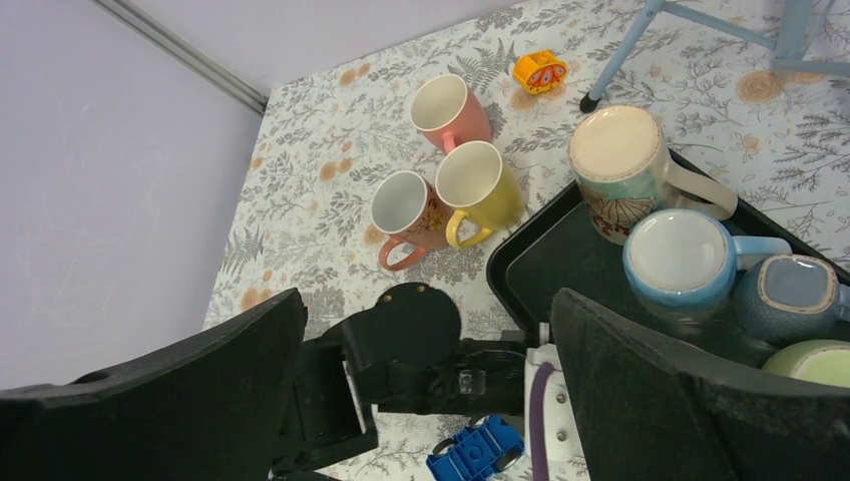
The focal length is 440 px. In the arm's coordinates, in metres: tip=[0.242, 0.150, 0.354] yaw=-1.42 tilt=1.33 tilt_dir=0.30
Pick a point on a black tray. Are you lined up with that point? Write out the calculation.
Black tray: pixel (556, 256)
Where the gripper would land, going straight down: (617, 383)
Error right in the picture ≈ -0.042 m
Error up in the picture ≈ 0.144 m
Picture right, in the arm's axes = (cos(yaw), sin(yaw)) = (cos(-1.42), sin(-1.42)) = (0.150, -0.989)
Picture up, in the arm's axes = (-sin(yaw), cos(yaw)) = (0.989, 0.150)
Move = error right × picture right + error up × picture up = -0.042 × (0.150, -0.989) + 0.144 × (0.989, 0.150) = (0.136, 0.063) m
Goal = tip + move = (0.242, 0.150) + (0.136, 0.063) = (0.378, 0.213) m
Length of the move = √(0.136² + 0.063²) = 0.150 m
Lined up (within 0.02 m)? 0.150 ≥ 0.02, so no
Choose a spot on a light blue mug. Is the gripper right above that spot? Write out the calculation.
Light blue mug: pixel (686, 256)
Where the gripper would land, going straight down: (617, 383)
Error right in the picture ≈ 0.083 m
Error up in the picture ≈ 0.087 m
Picture right, in the arm's axes = (cos(yaw), sin(yaw)) = (cos(-1.42), sin(-1.42)) = (0.150, -0.989)
Picture up, in the arm's axes = (-sin(yaw), cos(yaw)) = (0.989, 0.150)
Move = error right × picture right + error up × picture up = 0.083 × (0.150, -0.989) + 0.087 × (0.989, 0.150) = (0.098, -0.069) m
Goal = tip + move = (0.242, 0.150) + (0.098, -0.069) = (0.340, 0.081) m
Length of the move = √(0.098² + (-0.069)²) = 0.120 m
Lined up (within 0.02 m)? 0.120 ≥ 0.02, so no
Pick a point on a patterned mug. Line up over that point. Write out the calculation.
Patterned mug: pixel (397, 202)
Where the gripper would land, going straight down: (617, 383)
Error right in the picture ≈ -0.209 m
Error up in the picture ≈ 0.224 m
Picture right, in the arm's axes = (cos(yaw), sin(yaw)) = (cos(-1.42), sin(-1.42)) = (0.150, -0.989)
Picture up, in the arm's axes = (-sin(yaw), cos(yaw)) = (0.989, 0.150)
Move = error right × picture right + error up × picture up = -0.209 × (0.150, -0.989) + 0.224 × (0.989, 0.150) = (0.190, 0.240) m
Goal = tip + move = (0.242, 0.150) + (0.190, 0.240) = (0.432, 0.390) m
Length of the move = √(0.190² + 0.240²) = 0.306 m
Lined up already (within 0.02 m)? 0.306 ≥ 0.02, so no
